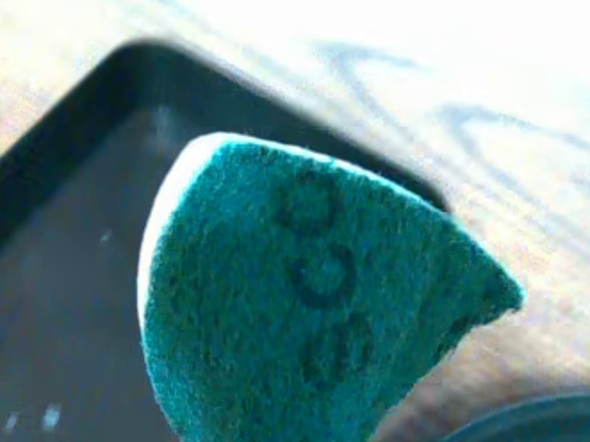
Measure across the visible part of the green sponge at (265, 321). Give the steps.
Actual span ~ 4.1 cm
Endpoints: (171, 424), (392, 183)
Span in pixels = sqrt((392 - 171)**2 + (424 - 183)**2) = 327 px
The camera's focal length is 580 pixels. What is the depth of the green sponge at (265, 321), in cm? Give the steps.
Depth = focal length * actual span / span in pixels = 580 * 4.1 / 327 = 7.3 cm
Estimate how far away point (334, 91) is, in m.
0.355
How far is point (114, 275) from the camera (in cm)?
27.0
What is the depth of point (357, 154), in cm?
28.3
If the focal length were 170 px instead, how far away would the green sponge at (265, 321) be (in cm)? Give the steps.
Depth = focal length * actual span / span in pixels = 170 * 4.1 / 327 = 2.1 cm
